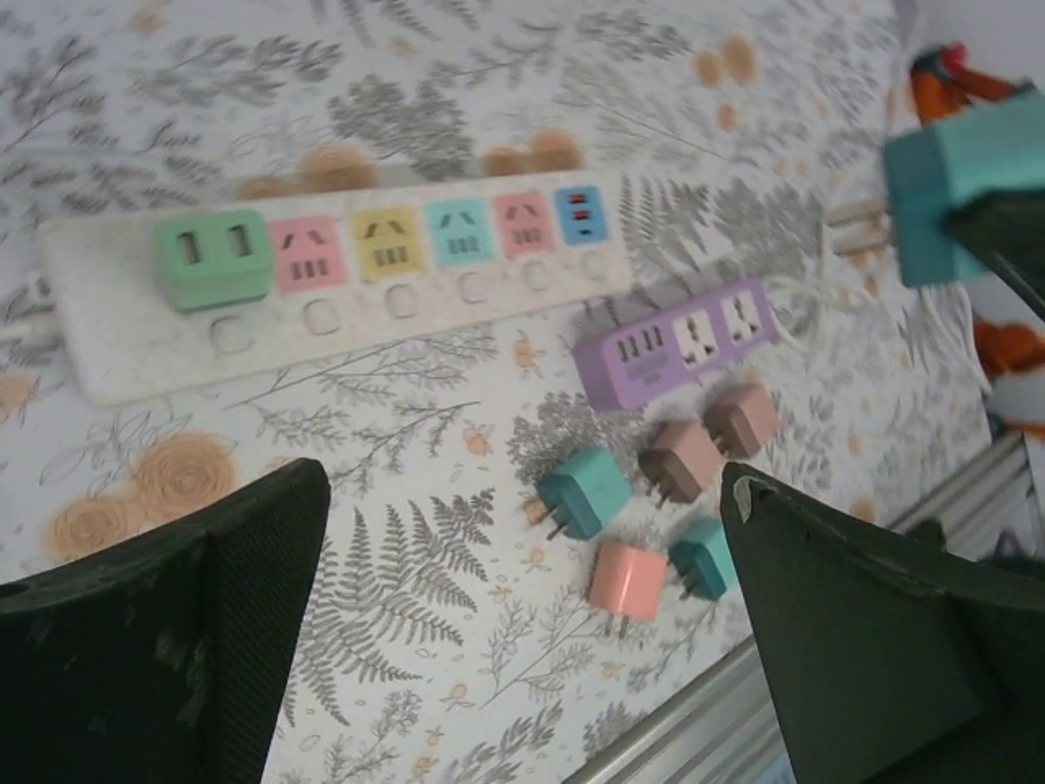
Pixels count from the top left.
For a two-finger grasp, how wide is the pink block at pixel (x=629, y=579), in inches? For the pink block at pixel (x=629, y=579), the width is 1.7 inches.
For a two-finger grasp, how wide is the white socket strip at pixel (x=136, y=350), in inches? For the white socket strip at pixel (x=136, y=350), the width is 3.0 inches.
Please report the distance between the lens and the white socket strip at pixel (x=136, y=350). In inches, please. In camera coordinates, the white socket strip at pixel (x=136, y=350) has a depth of 10.5 inches.
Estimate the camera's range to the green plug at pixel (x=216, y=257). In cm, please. In camera coordinates, the green plug at pixel (x=216, y=257) has a depth of 24.0 centimetres.
